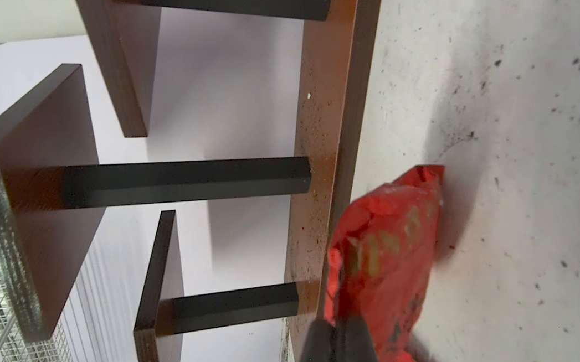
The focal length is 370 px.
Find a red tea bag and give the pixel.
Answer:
(384, 250)

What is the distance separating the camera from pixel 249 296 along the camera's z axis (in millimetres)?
441

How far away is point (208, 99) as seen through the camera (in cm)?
45.0

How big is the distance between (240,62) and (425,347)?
34.1 centimetres

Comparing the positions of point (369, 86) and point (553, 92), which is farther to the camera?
point (369, 86)

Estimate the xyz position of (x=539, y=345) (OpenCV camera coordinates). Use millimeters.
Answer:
(79, 48, 117)

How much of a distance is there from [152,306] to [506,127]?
0.32 m

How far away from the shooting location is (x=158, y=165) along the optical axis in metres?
0.34

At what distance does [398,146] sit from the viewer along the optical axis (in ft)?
0.68

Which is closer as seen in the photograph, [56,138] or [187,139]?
[56,138]

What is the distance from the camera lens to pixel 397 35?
19.8 cm

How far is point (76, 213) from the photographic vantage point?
1.152 ft

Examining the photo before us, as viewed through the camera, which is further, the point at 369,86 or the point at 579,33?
the point at 369,86

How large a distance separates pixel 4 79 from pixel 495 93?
47.8 centimetres

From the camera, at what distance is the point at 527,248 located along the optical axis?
117 mm

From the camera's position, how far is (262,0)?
0.26 metres

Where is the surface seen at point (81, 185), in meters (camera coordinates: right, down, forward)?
(-0.162, 0.000, 0.319)

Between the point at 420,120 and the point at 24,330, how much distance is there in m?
0.30
